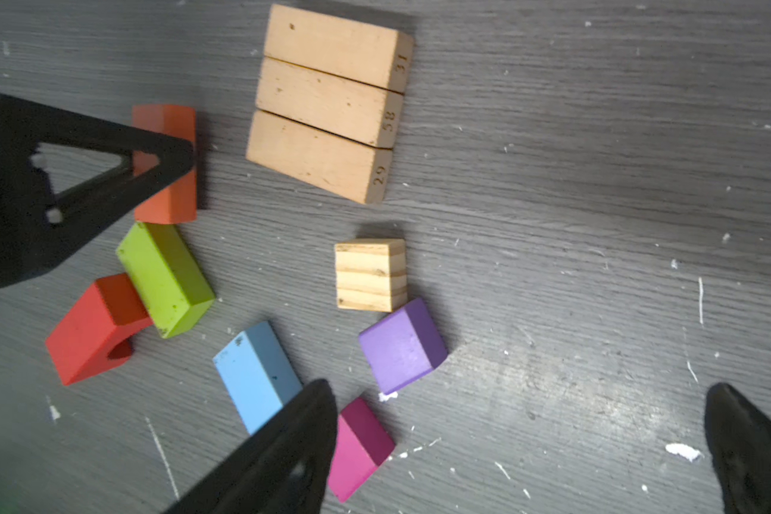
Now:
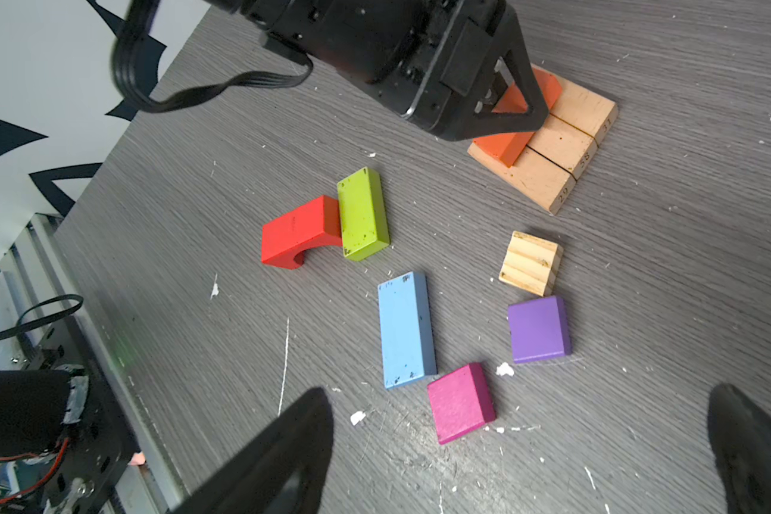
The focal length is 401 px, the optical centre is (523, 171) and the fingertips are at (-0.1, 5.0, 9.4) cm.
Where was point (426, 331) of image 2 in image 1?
[287, 387]
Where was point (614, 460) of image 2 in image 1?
[520, 446]
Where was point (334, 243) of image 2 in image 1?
[144, 326]
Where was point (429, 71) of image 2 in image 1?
out of view
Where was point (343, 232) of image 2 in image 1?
[148, 310]
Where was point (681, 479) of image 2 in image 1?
[590, 442]
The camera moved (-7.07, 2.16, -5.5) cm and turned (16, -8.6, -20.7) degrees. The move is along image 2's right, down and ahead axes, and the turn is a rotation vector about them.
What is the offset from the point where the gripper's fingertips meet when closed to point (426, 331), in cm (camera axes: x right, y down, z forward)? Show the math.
Match in image 1: (287, 387)
Lens distortion: small
With the camera's turn undone = (287, 387) rotated by (-16, 8.6, 20.7) degrees = (245, 423)
Disparity in x = 245 − 426 = -181 px
Pixels from centre = 245 − 523 = -278 px
Depth = (focal length × move right − pixels from centre × move ahead) / disparity = (401 × (-7.07) − (-278) × (-5.5)) / (-181) = (-2835.07 − 1529) / (-181) = -4364.07 / (-181) = 24.1 cm
Right of the camera ≈ -5.8 cm
Down from the camera ≈ 9.0 cm
From the fingertips = (right, down, depth) − fingertips = (-5.8, 9.0, 24.1) − (-0.1, 5.0, 9.4) = (-5.7, 4.0, 14.7) cm
If I closed now, would that point be between the fingertips? no
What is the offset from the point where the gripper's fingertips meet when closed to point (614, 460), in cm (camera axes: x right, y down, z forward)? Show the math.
Match in image 1: (520, 446)
Lens distortion: small
With the camera's turn undone = (520, 446) rotated by (-16, 8.6, 20.7) degrees = (439, 634)
Disparity in x = 439 − 614 = -175 px
Pixels from centre = 439 − 523 = -84 px
Depth = (focal length × move right − pixels from centre × move ahead) / disparity = (401 × (-7.07) − (-84) × (-5.5)) / (-175) = (-2835.07 − 462) / (-175) = -3297.07 / (-175) = 18.8 cm
Right of the camera ≈ 4.3 cm
Down from the camera ≈ 12.7 cm
From the fingertips = (right, down, depth) − fingertips = (4.3, 12.7, 18.8) − (-0.1, 5.0, 9.4) = (4.4, 7.7, 9.4) cm
If I closed now, would that point be between the fingertips? no
